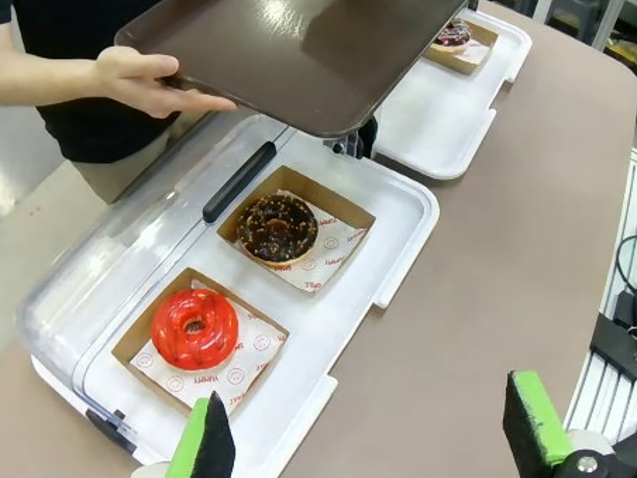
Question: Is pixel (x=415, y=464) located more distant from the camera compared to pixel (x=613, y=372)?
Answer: no

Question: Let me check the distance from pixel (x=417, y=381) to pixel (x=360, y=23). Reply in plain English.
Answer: The distance of pixel (x=417, y=381) from pixel (x=360, y=23) is about 0.404 meters.

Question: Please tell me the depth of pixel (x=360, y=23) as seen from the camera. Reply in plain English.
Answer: Pixel (x=360, y=23) is at a depth of 0.547 meters.

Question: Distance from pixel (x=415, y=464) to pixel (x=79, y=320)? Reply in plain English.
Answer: The straight-line distance between pixel (x=79, y=320) and pixel (x=415, y=464) is 0.392 meters.

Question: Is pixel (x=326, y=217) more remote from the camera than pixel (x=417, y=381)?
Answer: yes

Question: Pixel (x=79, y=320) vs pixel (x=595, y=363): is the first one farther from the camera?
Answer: no

